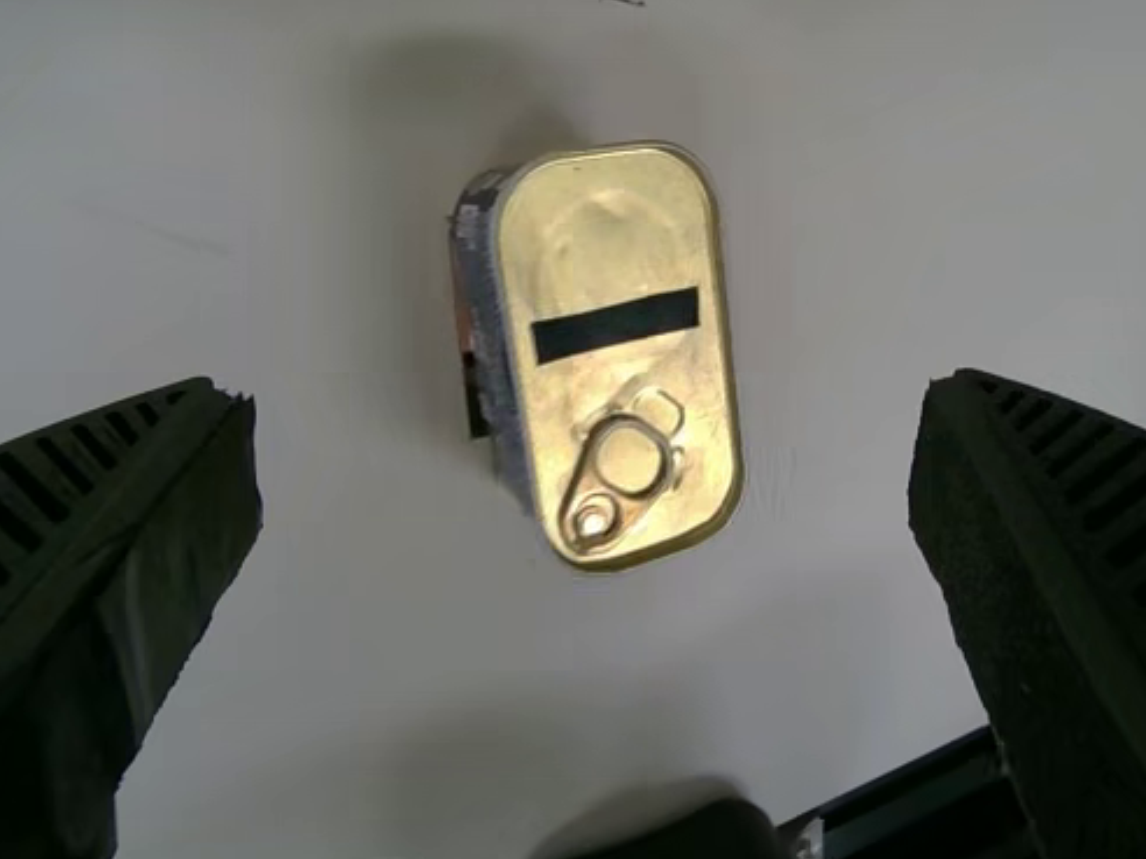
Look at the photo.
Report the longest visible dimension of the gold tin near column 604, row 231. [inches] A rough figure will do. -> ~4 in
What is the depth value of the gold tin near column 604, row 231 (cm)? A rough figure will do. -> ~20 cm
